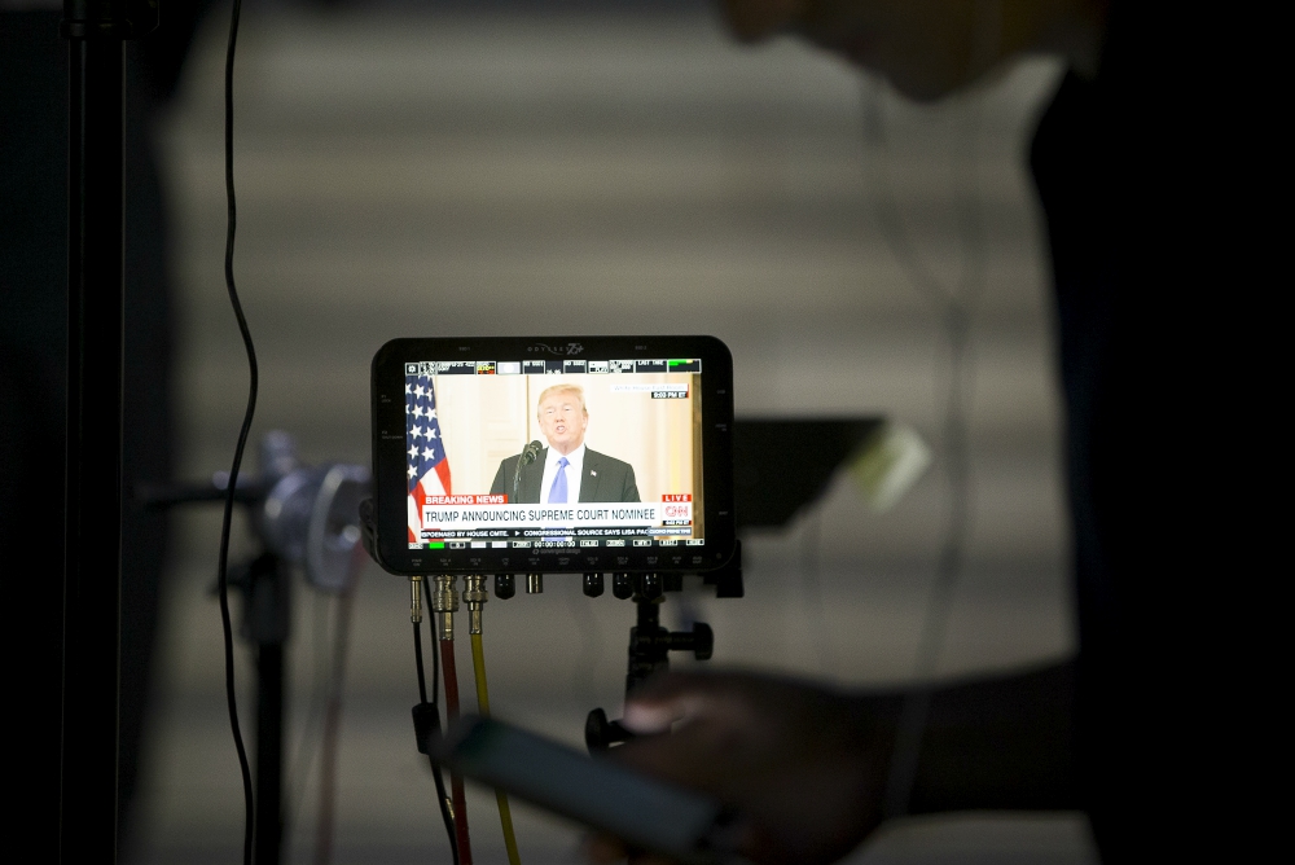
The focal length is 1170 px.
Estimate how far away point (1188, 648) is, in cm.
61.8
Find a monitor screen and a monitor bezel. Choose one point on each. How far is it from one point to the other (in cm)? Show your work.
Monitor screen: pixel (562, 453), depth ≈ 66.6 cm
Monitor bezel: pixel (549, 558), depth ≈ 65.2 cm
Offset across the image ≈ 5.8 cm
Depth offset = 66.6 − 65.2 = 1.4 cm
Total distance = √(offset across the image² + depth offset²) = √(5.8² + 1.4²) = 6.0 cm
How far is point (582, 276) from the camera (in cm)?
85.4
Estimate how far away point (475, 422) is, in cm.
65.9
